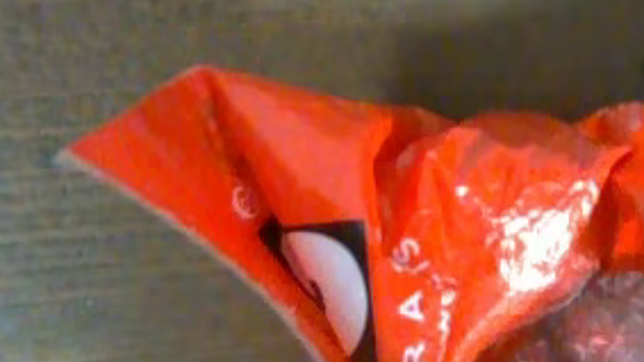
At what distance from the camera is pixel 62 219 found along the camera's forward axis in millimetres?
114

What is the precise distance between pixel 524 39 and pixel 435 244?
0.042m

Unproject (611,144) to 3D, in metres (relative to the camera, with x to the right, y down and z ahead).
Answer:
(0.039, -0.005, 0.096)

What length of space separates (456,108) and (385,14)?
1.8 centimetres

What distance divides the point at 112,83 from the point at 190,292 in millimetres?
34

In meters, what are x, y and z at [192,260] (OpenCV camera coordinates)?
(-0.019, 0.012, 0.116)

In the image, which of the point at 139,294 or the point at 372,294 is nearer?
the point at 372,294

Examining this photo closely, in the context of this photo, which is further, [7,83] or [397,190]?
[7,83]

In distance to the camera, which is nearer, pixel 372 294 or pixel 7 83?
pixel 372 294

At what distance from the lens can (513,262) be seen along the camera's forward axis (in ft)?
0.292

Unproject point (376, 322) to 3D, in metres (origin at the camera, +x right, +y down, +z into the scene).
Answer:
(0.006, 0.015, 0.082)

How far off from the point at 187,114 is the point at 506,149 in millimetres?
39

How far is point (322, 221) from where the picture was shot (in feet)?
0.281

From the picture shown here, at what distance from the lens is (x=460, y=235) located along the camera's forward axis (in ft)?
0.286

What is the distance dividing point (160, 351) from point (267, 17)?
0.177ft

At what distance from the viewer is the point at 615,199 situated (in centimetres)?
9.4

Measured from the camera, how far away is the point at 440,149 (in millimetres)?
88

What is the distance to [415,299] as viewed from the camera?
8.4 cm

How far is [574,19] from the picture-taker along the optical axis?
11.0 centimetres

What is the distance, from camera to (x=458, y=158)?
0.088 meters
